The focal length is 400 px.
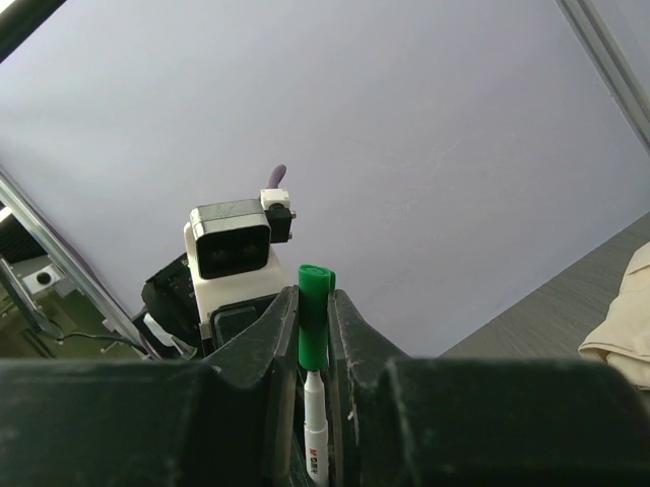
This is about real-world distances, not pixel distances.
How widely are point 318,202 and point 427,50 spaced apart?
337 millimetres

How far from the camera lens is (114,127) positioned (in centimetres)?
73.1

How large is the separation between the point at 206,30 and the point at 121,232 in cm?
40.8

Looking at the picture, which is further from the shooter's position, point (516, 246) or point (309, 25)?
point (516, 246)

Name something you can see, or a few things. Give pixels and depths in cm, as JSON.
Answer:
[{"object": "pen", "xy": [315, 426], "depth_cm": 16.2}]

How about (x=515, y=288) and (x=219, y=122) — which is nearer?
(x=219, y=122)

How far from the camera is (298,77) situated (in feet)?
2.368

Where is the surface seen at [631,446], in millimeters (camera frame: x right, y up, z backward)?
(24, -15, -30)

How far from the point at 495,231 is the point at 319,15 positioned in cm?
51.6

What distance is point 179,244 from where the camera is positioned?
0.766 m

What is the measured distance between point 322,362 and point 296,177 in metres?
0.631

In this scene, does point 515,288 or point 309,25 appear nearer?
point 309,25

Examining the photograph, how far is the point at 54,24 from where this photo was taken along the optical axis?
70.2 centimetres

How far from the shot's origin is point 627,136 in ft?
2.418

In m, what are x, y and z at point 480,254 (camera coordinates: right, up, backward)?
(0.315, -0.012, -0.777)

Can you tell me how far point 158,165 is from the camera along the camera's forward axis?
745 mm

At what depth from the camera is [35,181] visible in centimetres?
75.1

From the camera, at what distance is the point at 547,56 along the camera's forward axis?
2.343 feet
